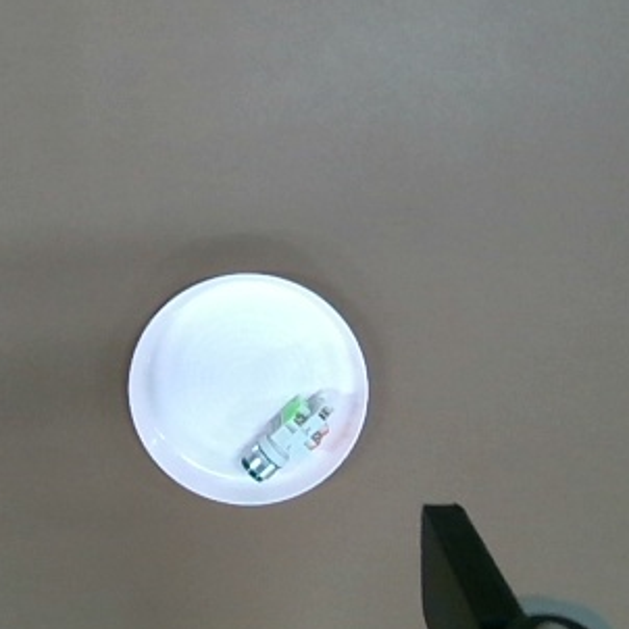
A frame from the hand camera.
Would the pale pink-white plate make it through a 500 mm-wide passage? True or false?
Answer:
True.
The pale pink-white plate is how far from the camera? No need to be exact.
Answer:
635 mm.
